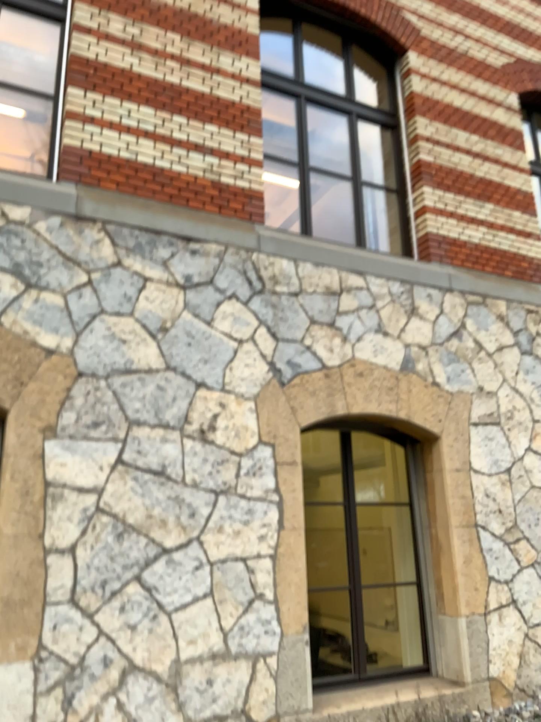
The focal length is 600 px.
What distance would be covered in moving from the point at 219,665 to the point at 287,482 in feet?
3.98

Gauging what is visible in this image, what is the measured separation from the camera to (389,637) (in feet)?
15.7

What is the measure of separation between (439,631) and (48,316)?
12.3ft

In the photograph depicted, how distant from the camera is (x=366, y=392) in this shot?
473 cm

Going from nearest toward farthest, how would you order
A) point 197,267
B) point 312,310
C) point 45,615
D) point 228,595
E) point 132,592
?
1. point 45,615
2. point 132,592
3. point 228,595
4. point 197,267
5. point 312,310

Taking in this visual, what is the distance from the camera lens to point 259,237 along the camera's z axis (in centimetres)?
469

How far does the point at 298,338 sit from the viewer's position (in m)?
4.59

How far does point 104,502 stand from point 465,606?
9.32ft

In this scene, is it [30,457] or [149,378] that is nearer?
[30,457]

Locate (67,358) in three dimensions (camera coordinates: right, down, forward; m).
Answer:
(-1.26, 0.03, 3.76)

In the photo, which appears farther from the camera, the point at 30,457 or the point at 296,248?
the point at 296,248

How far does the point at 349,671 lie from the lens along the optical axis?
4594mm

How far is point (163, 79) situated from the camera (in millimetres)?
4781

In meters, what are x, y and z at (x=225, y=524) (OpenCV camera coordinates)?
(-0.29, 1.12, 3.94)

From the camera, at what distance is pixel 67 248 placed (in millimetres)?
3936

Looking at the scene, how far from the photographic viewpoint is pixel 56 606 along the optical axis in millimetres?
3369

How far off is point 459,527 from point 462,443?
67cm

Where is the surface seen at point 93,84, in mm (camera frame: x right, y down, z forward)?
(-1323, -2014, 4520)

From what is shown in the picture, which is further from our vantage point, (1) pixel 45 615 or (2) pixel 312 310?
(2) pixel 312 310

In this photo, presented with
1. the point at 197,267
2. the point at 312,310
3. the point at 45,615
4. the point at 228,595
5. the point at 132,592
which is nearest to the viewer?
the point at 45,615

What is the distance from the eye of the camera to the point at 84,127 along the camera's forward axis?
444 cm

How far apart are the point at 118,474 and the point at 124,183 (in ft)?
6.85

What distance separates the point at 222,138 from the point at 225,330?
168cm
